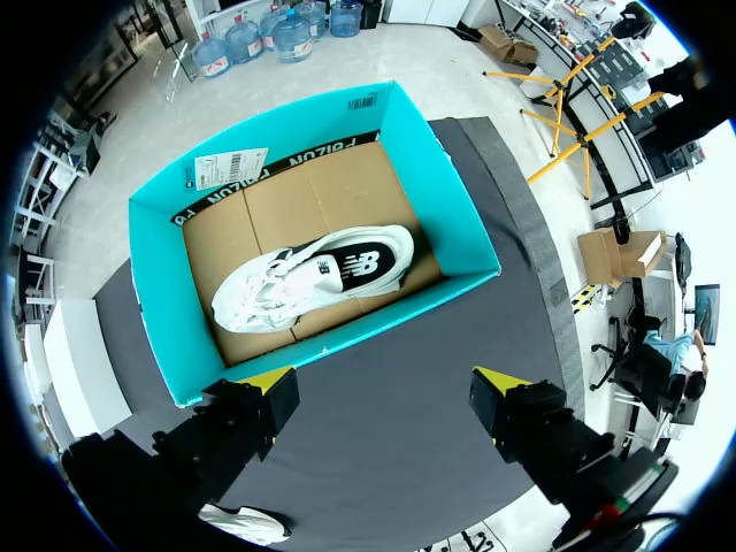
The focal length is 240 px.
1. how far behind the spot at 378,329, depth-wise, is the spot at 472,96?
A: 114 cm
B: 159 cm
A
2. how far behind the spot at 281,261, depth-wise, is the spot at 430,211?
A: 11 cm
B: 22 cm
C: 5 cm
C
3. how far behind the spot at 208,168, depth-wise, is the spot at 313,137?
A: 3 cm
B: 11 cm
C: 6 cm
C
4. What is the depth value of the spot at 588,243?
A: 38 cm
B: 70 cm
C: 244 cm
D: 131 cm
D
